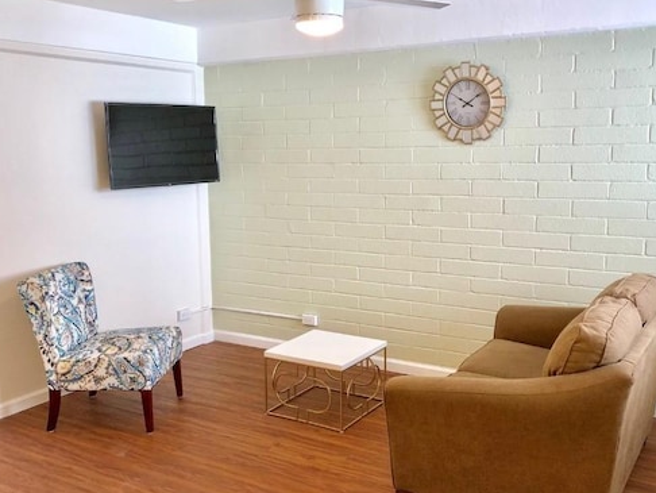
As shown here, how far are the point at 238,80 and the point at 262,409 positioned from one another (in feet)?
8.18

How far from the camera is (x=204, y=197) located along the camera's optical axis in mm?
5313

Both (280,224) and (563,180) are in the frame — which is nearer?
(563,180)

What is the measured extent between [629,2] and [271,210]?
2757 millimetres

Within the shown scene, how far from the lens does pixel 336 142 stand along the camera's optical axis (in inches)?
185

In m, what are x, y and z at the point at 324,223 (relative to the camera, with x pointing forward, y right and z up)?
(4.86, -0.03, 0.17)

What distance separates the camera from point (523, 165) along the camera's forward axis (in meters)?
4.05

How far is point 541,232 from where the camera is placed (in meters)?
4.05

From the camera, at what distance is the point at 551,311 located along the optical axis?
3.71 m

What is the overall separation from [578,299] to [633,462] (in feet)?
3.91

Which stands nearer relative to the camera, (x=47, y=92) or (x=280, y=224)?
(x=47, y=92)

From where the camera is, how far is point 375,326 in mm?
4750

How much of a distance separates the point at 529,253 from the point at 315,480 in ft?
6.28

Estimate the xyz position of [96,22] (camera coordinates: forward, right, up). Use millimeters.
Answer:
(4266, -1498, 1450)

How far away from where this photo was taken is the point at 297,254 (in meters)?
5.02

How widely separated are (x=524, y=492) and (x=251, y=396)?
211 cm

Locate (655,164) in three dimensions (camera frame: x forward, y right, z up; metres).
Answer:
(3.69, 1.82, 0.46)

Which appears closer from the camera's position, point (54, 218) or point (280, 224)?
point (54, 218)

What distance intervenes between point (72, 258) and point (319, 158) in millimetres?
1820

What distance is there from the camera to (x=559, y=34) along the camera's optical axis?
12.6 ft

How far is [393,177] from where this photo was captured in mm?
4504
